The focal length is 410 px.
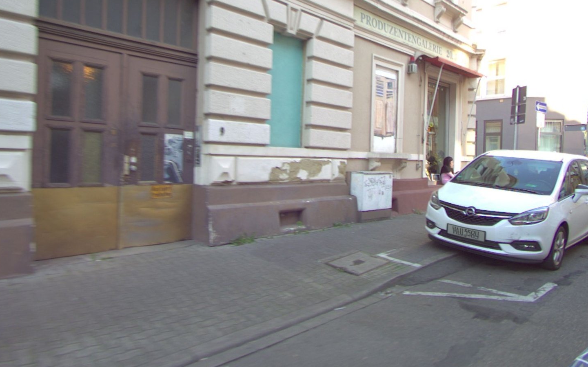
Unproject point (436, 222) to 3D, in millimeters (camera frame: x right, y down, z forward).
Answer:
(2222, 578, 6566)

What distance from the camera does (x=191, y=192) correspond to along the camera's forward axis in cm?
621

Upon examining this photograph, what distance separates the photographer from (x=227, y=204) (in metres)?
6.17

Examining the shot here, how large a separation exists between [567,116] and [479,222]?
2312 cm

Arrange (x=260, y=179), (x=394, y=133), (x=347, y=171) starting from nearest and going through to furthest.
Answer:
1. (x=260, y=179)
2. (x=347, y=171)
3. (x=394, y=133)

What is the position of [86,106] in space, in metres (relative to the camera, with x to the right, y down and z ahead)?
(-2.68, -0.96, 5.00)

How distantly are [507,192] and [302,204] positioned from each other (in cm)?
318

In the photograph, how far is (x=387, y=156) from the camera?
9776 mm

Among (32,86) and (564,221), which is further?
(564,221)

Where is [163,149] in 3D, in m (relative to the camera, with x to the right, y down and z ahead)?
(-1.92, -0.48, 5.79)

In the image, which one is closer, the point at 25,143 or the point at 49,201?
the point at 25,143

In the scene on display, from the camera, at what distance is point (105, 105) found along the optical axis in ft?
17.0

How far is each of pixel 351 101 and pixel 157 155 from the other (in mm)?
4255

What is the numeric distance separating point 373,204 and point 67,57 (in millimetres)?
6301

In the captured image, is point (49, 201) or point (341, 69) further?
point (341, 69)

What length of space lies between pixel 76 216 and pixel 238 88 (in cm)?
295

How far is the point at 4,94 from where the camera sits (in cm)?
410

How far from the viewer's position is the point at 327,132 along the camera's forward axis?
788 centimetres

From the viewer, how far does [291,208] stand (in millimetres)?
7166

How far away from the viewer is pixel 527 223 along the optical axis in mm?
5754

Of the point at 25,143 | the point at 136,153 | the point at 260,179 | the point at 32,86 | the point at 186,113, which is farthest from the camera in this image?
the point at 260,179

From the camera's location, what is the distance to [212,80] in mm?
5926

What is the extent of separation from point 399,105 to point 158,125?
641cm
